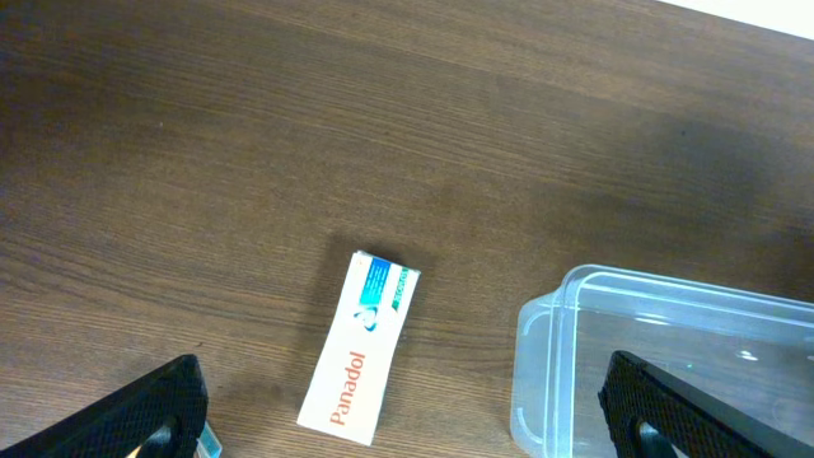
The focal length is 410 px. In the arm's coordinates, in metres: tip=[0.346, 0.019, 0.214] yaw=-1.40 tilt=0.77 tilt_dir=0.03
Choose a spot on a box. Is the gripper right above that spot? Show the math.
Box: at (360, 349)
Going straight down, the gripper lands at: (368, 365)
Offset right in the picture ~ -0.006 m
Offset up in the picture ~ 0.011 m
Picture right, in the arm's axes = (cos(yaw), sin(yaw)) = (cos(-1.40), sin(-1.40)) = (0.170, -0.985)
Picture up, in the arm's axes = (-sin(yaw), cos(yaw)) = (0.985, 0.170)
Move = offset right * picture right + offset up * picture up = -0.006 * (0.170, -0.985) + 0.011 * (0.985, 0.170) = (0.010, 0.008) m
Target = tip + move = (0.346, 0.019) + (0.010, 0.008) = (0.356, 0.027) m
Length of the move = sqrt(0.010**2 + 0.008**2) = 0.013 m
Lined up (within 0.02 m)? 0.013 < 0.02, so yes
